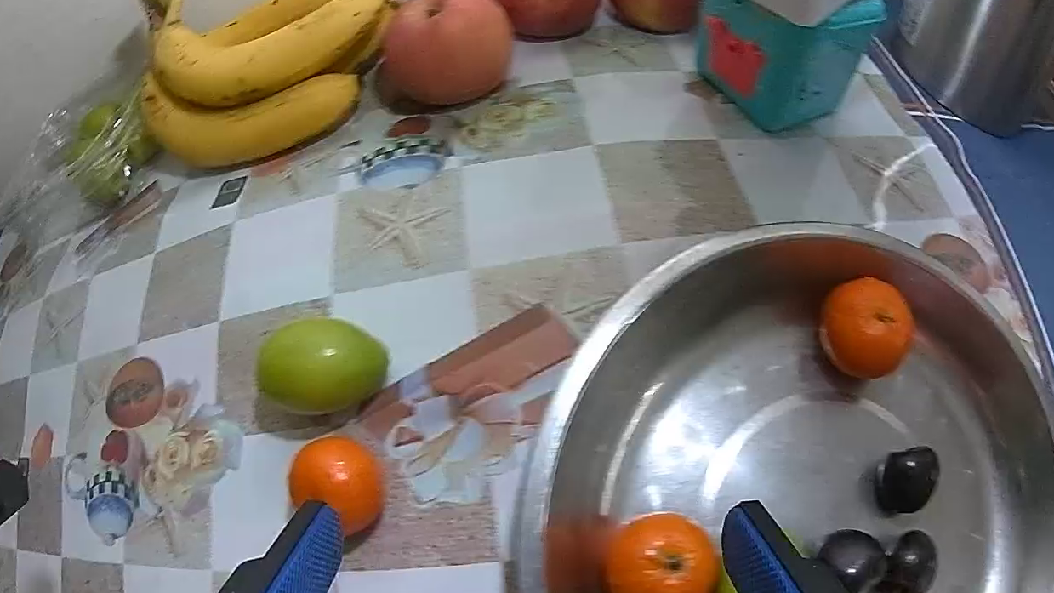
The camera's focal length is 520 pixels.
From this photo, how wide is the green fruit near (316, 365)? -> ~1.4 inches
What is the distance between the camera and the small dark fruit near (906, 476)? -> ~6.1 inches
